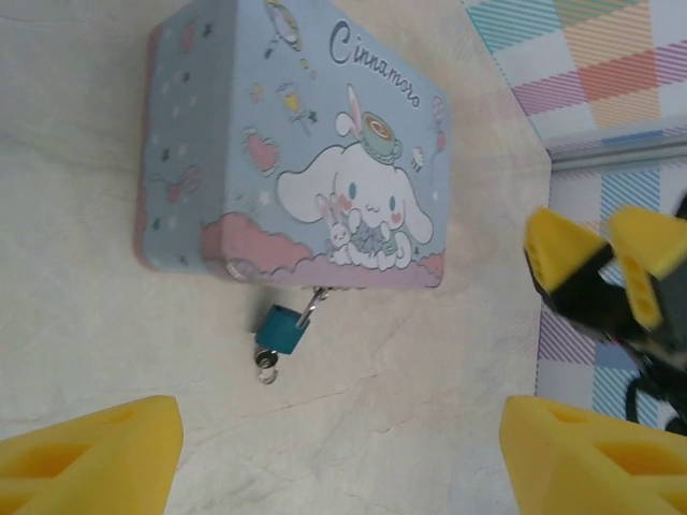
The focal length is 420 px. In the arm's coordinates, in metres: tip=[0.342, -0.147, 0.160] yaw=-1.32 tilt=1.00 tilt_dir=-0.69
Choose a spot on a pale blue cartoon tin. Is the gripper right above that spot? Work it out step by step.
Pale blue cartoon tin: pixel (296, 166)
Going straight down, the gripper lands at: (81, 355)
Error right in the picture ≈ 0.050 m
Error up in the picture ≈ 0.078 m
Picture right, in the arm's axes = (cos(yaw), sin(yaw)) = (cos(-1.32), sin(-1.32)) = (0.248, -0.969)
Picture up, in the arm's axes = (-sin(yaw), cos(yaw)) = (0.969, 0.248)
Move = error right × picture right + error up × picture up = 0.050 × (0.248, -0.969) + 0.078 × (0.969, 0.248) = (0.088, -0.029) m
Target = tip + move = (0.342, -0.147) + (0.088, -0.029) = (0.430, -0.176) m
Distance to move = √(0.088² + (-0.029)²) = 0.093 m
Lined up (within 0.02 m)? 0.093 ≥ 0.02, so no
